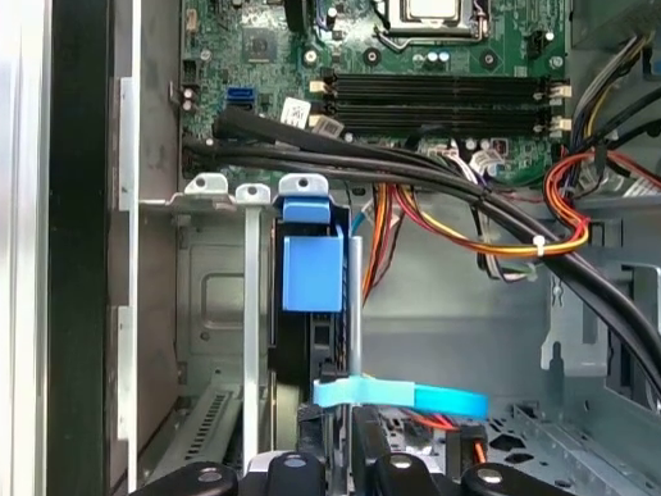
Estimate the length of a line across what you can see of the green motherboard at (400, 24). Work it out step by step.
True size: about 24.5 cm
Opposite edges: (183, 24), (564, 24)
Size in pixels = 564 - 183 = 381 px
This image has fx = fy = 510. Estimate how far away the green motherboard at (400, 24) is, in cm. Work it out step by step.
Distance from the camera = focal length * true size / size in pixels = 510 * 24.5 / 381 = 32.8 cm
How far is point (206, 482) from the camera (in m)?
0.10
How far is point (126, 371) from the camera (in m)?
0.17
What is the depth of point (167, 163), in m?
0.30
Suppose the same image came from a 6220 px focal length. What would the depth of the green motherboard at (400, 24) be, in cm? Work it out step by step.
Distance from the camera = focal length * true size / size in pixels = 6220 * 24.5 / 381 = 400.0 cm
